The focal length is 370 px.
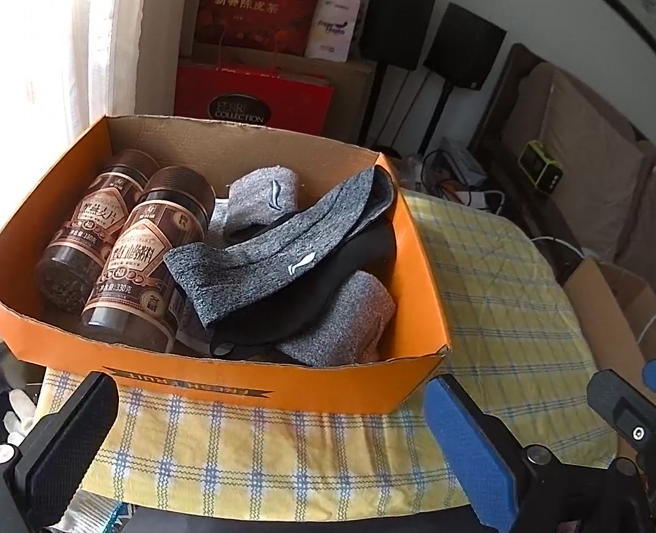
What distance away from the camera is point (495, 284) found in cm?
43.5

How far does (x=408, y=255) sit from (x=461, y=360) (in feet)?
0.420

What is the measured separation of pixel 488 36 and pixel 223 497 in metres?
1.096

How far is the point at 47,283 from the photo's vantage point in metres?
0.217

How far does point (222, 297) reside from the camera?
0.201 meters

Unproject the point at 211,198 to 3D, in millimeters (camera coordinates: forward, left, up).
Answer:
(291, 96, 57)

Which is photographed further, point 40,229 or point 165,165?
point 165,165

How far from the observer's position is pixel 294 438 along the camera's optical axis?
0.230 meters

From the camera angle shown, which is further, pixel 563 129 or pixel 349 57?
pixel 563 129

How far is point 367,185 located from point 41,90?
1.135 ft

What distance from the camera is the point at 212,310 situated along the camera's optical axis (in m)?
0.194

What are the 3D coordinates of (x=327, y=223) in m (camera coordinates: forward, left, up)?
(0.299, 0.000, 0.035)

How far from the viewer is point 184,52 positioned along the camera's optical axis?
589 millimetres

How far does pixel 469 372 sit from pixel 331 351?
0.565 feet

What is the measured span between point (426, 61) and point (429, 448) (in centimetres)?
101.3

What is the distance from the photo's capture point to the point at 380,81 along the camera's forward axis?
2.891ft

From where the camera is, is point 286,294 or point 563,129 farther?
point 563,129

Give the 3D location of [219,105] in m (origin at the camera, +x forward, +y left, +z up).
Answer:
(0.611, 0.193, 0.301)

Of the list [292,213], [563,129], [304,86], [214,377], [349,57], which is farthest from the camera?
[563,129]

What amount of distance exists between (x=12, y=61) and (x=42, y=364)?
29.6 centimetres

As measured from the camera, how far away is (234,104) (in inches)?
24.27

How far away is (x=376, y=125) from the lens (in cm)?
112.9

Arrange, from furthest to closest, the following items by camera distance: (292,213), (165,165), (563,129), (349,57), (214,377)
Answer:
(563,129)
(349,57)
(165,165)
(292,213)
(214,377)
